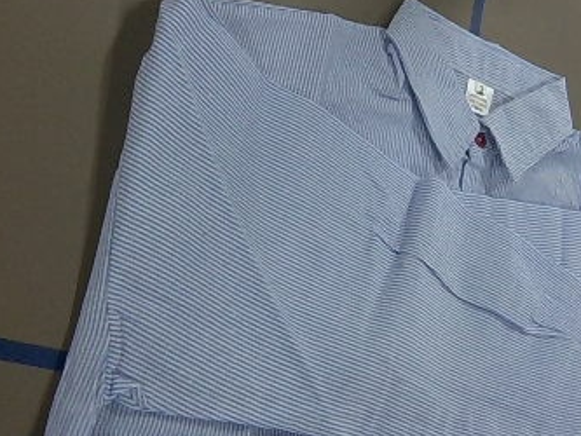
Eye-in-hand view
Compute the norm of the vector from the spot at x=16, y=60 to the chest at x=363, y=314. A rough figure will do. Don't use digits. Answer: twenty-five centimetres
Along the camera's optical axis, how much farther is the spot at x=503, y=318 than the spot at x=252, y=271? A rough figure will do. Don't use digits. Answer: ten centimetres
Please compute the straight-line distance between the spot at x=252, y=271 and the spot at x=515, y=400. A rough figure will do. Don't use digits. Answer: twenty-three centimetres
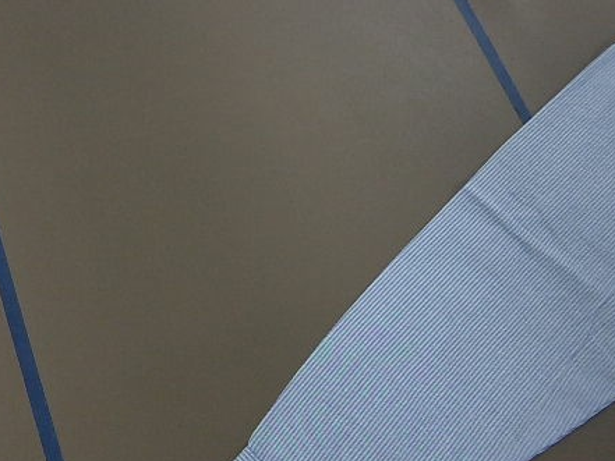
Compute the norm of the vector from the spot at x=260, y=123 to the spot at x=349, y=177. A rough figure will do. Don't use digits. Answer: eight centimetres
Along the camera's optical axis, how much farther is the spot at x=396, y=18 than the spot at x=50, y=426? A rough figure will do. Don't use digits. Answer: thirteen centimetres
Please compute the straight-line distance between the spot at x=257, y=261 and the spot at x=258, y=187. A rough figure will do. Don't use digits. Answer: six centimetres
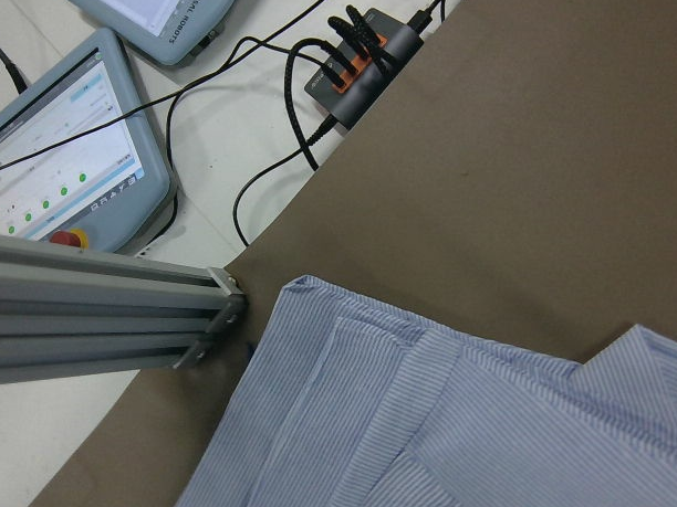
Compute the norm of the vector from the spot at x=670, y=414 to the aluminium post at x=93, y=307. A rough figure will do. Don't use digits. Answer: twenty-eight centimetres
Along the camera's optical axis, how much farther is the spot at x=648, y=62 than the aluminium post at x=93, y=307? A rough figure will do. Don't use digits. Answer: four centimetres
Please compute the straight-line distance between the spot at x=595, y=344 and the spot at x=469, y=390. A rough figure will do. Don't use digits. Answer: seven centimetres
